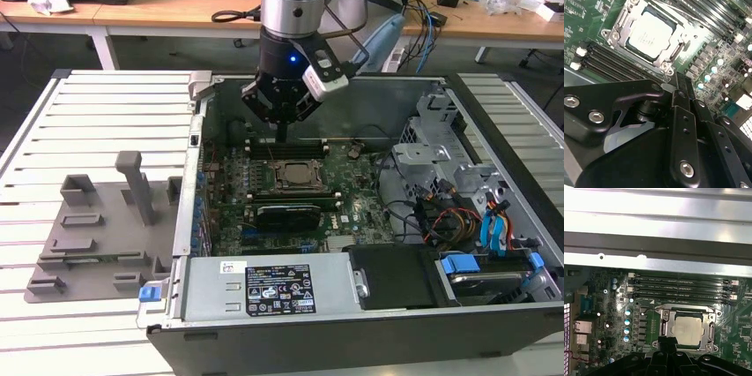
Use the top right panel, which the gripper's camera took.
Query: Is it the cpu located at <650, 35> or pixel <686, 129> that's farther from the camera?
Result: That's the cpu located at <650, 35>.
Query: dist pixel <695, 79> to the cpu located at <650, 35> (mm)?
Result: Around 88 mm.
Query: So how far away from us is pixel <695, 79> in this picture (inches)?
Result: Looks like 9.7 in.
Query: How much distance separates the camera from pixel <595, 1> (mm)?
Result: The depth is 200 mm.
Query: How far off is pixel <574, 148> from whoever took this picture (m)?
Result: It's roughly 0.068 m from the lens.
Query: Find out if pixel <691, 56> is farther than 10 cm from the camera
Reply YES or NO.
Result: YES
